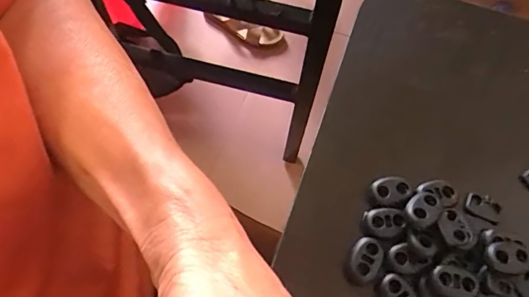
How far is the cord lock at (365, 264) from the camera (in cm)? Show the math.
Edge pixels: (364, 237), (364, 285)
Real span ≈ 2.3 cm
Apparent span = 285 − 237 = 48 px
Focal length ≈ 460 px
Distance from the camera = focal length × real span / apparent span = 460 × 2.3 / 48 = 22.0 cm
